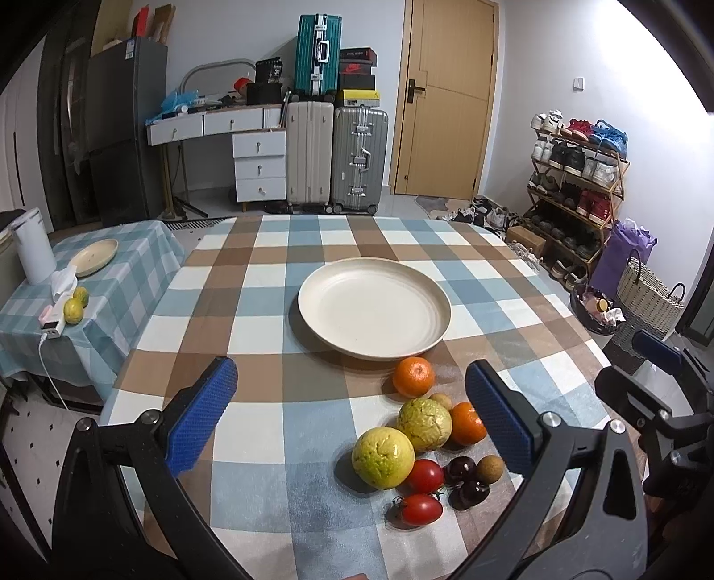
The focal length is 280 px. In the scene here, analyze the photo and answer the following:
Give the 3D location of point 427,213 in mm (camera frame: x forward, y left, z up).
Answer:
(2007, -590, 501)

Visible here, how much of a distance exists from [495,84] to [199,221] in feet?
9.14

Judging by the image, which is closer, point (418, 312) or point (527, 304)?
point (418, 312)

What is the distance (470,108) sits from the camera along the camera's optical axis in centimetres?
196.0

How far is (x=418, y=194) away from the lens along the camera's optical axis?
2.41 m

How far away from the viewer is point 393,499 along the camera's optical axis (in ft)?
0.55

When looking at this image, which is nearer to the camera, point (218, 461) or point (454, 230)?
point (218, 461)

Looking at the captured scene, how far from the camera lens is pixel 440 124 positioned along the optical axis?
203.4cm

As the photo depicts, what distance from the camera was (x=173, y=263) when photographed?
2.759 ft

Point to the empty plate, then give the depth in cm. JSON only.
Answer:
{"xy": [440, 308], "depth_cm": 35.7}

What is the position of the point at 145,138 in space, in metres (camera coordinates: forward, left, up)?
(1.310, 1.414, 0.969)

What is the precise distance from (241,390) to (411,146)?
2.35 m

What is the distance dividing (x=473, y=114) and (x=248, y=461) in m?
2.74

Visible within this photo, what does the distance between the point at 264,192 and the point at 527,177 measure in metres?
2.05

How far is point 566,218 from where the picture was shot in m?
1.33

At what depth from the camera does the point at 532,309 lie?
0.39m

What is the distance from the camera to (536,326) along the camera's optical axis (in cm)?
35.0

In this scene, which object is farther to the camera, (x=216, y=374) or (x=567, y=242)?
(x=567, y=242)
